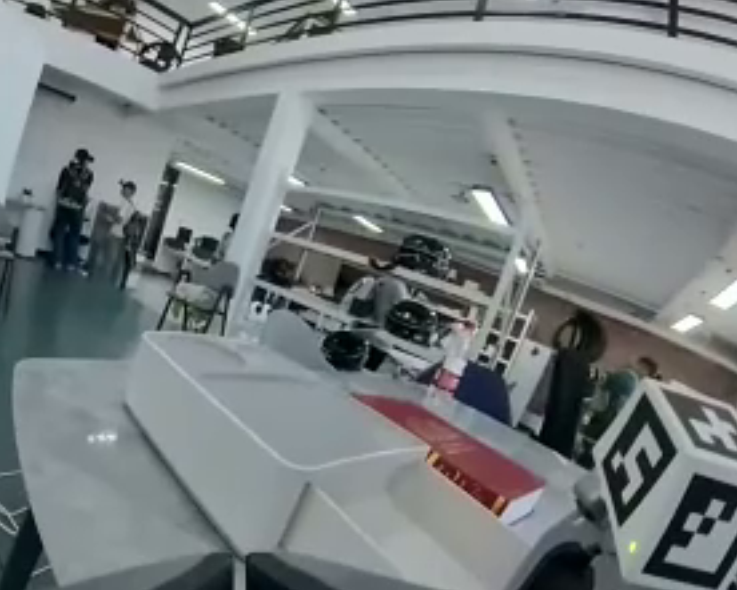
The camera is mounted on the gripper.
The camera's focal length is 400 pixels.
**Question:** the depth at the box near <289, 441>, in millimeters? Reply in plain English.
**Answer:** The scene depth at the box near <289, 441> is 264 millimeters.

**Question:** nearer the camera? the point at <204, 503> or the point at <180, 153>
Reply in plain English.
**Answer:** Weighing the point at <204, 503> against the point at <180, 153> for camera distance, the nearer is the point at <204, 503>.

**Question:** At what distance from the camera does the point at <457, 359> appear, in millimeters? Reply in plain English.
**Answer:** The point at <457, 359> lies at roughly 1093 millimeters from the camera.

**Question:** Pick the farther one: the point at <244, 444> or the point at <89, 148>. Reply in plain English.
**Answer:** From the camera's viewpoint, the farther of the point at <244, 444> and the point at <89, 148> is the point at <89, 148>.

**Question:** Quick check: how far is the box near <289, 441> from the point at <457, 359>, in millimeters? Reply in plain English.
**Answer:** The Euclidean distance from the box near <289, 441> to the point at <457, 359> measures 880 millimeters.

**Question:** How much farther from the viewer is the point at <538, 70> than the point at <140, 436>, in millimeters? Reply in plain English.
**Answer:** Relative to the camera, the point at <538, 70> is deeper than the point at <140, 436> by 2138 millimeters.

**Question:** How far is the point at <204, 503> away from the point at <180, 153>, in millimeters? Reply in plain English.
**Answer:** Going straight from the point at <204, 503> to the point at <180, 153> covers 6307 millimeters.

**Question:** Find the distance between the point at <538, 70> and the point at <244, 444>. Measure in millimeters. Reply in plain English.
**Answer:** From the point at <538, 70> to the point at <244, 444> it is 2906 millimeters.

